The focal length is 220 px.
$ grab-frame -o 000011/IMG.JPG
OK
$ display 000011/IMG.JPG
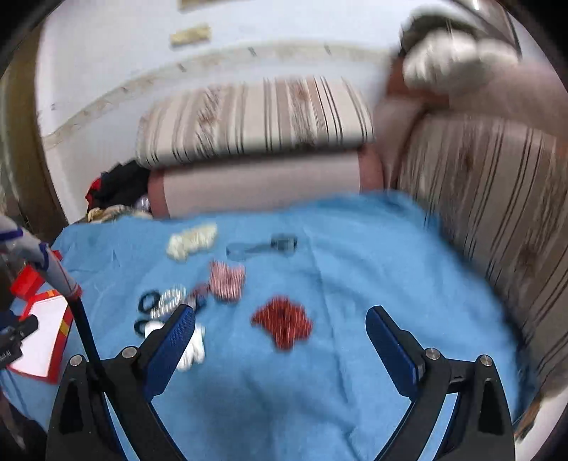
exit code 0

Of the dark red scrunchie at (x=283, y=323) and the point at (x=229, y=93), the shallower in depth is the dark red scrunchie at (x=283, y=323).
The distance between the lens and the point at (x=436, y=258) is 39.8 cm.
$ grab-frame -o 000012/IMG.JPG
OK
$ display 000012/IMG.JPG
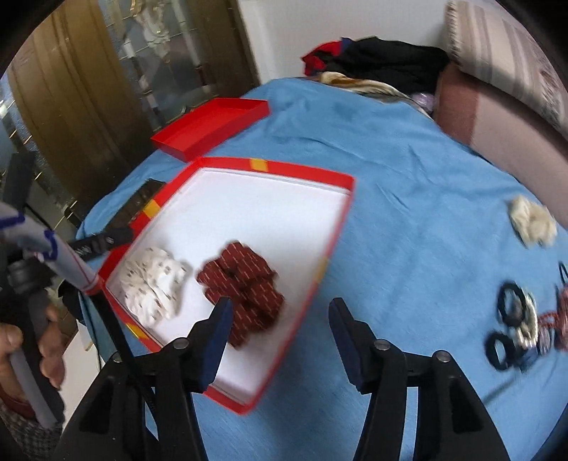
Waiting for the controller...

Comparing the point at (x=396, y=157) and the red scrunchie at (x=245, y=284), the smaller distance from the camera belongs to the red scrunchie at (x=245, y=284).
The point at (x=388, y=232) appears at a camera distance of 22.4 cm.
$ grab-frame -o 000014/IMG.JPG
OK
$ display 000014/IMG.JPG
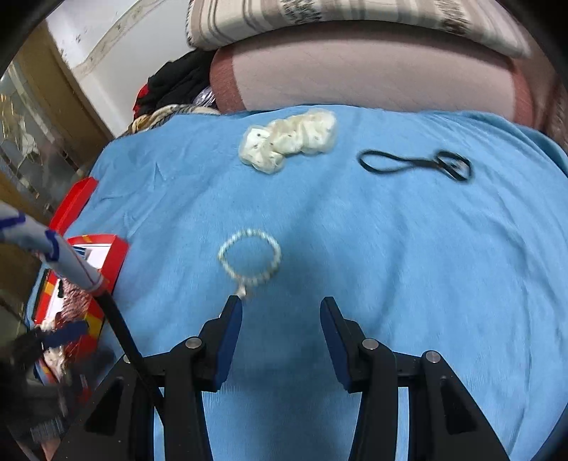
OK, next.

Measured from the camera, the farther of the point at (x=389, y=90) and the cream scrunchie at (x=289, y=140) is the point at (x=389, y=90).
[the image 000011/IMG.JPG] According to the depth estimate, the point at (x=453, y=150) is 37.2 cm from the camera.
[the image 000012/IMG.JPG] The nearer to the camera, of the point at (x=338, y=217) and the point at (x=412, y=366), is the point at (x=412, y=366).
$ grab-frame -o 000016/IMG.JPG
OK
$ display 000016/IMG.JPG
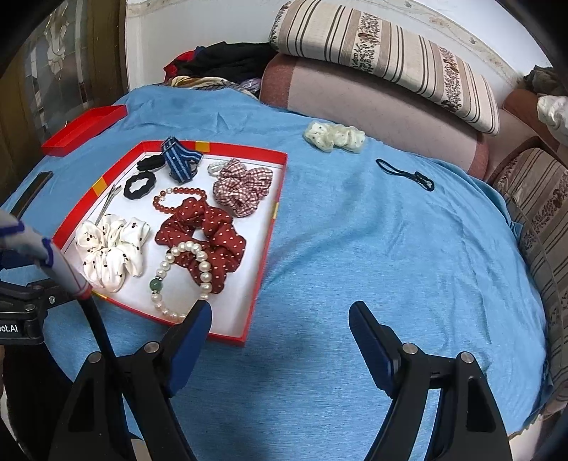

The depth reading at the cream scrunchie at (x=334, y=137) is 37.8 cm.
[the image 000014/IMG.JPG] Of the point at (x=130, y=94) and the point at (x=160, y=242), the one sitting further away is the point at (x=130, y=94).
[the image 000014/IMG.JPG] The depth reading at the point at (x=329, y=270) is 17.3 cm.
